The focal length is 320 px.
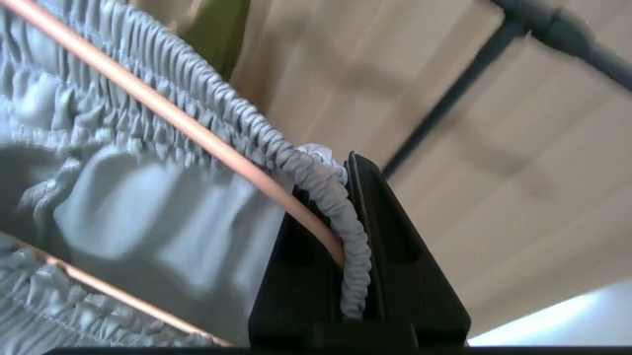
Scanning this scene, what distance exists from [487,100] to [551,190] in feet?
1.129

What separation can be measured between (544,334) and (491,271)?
208 millimetres

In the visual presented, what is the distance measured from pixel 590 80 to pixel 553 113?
81 mm

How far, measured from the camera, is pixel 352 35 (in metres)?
0.594

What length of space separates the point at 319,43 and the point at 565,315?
96.5cm

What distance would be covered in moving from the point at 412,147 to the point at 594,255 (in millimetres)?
602

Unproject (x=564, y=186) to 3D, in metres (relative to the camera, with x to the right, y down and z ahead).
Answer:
(0.617, 0.025, 0.782)

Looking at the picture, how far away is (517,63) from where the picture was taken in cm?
58.8

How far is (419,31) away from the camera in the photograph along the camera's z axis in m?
0.571

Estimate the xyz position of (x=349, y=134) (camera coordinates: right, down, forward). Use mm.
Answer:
(84, -99, 757)

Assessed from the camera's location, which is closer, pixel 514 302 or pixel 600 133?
pixel 600 133

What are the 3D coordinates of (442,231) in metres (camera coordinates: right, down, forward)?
(0.384, 0.161, 0.949)

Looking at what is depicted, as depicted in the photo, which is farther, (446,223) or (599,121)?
(446,223)

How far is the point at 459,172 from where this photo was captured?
788 millimetres

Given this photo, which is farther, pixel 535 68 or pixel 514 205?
pixel 514 205

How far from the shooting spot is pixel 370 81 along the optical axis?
0.654m

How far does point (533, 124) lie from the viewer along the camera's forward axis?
2.205 ft

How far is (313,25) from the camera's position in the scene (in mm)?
592

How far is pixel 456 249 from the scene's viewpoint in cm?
100.7

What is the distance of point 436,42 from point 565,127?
1.135 ft

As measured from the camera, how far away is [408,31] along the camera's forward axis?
574 millimetres
